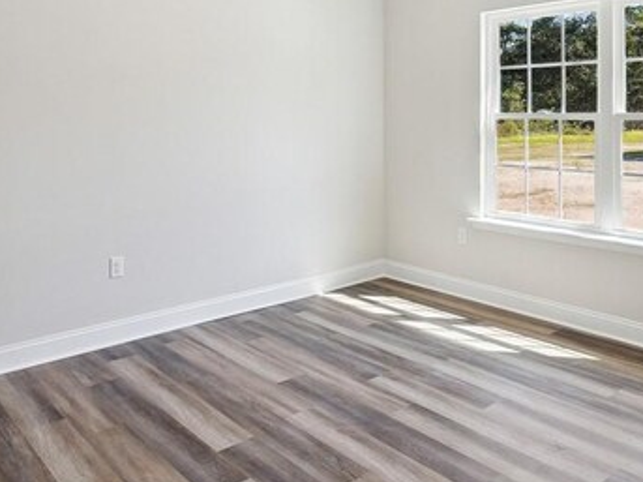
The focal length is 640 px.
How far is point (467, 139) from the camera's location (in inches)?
190

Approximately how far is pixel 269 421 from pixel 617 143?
2754 millimetres

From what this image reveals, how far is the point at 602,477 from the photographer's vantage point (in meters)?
2.59

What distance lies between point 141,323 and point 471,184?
259 centimetres

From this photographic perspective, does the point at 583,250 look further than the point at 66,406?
Yes

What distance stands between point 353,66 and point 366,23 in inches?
15.7

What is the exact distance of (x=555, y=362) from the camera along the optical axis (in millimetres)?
3718

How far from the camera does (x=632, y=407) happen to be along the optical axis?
316 cm

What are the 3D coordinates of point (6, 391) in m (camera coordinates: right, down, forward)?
(-1.65, 0.77, 3.41)

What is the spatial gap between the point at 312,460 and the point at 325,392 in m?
0.64

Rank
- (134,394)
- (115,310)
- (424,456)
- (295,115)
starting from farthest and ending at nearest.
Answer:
(295,115), (115,310), (134,394), (424,456)

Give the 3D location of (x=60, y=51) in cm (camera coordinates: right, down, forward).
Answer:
(-151, -110, 362)

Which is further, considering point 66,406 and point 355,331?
point 355,331

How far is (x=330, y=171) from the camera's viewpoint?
5.13m

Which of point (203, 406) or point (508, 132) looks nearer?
point (203, 406)

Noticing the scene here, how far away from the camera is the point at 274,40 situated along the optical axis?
181 inches

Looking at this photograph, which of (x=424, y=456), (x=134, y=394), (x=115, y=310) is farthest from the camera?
(x=115, y=310)

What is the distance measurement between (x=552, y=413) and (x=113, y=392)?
2195mm

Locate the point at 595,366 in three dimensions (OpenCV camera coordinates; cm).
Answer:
(154, 70, 366)

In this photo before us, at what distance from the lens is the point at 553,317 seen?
4.41 metres

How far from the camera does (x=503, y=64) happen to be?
4.65m

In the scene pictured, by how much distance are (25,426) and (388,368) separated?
1866mm

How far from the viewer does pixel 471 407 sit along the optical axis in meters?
3.18
